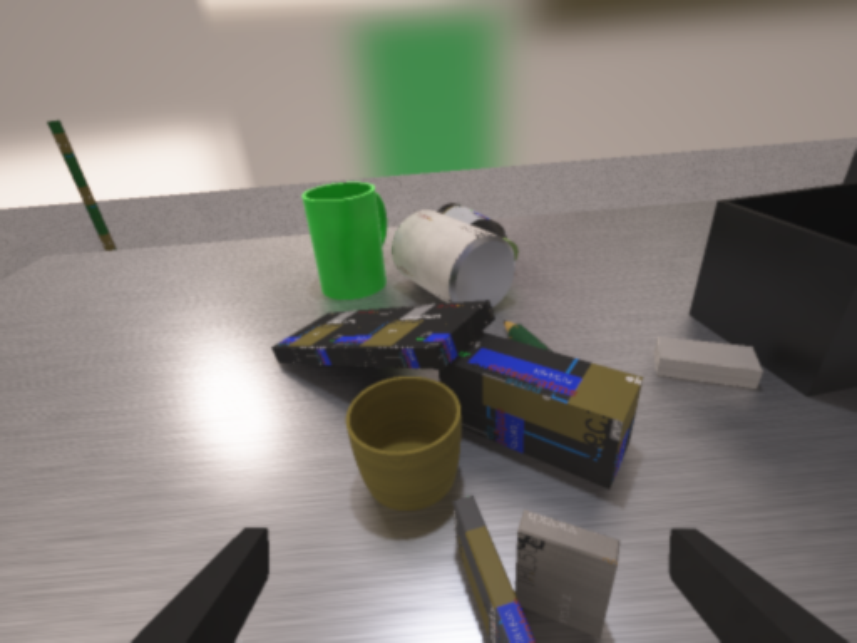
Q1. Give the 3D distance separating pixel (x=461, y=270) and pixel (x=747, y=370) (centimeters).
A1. 21.4 centimetres

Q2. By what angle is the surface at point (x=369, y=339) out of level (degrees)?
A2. 18 degrees

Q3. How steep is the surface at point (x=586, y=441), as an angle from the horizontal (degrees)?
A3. 90 degrees

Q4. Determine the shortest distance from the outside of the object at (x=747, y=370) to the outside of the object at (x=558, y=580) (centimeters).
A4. 18.1 centimetres

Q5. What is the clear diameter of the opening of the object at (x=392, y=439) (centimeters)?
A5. 5.7 centimetres

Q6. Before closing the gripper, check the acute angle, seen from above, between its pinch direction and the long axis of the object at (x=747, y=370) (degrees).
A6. 20 degrees

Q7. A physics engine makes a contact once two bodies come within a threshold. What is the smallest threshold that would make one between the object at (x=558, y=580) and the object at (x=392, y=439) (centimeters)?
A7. 5.4 centimetres

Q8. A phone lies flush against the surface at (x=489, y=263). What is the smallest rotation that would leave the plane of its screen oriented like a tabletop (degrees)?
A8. 90 degrees

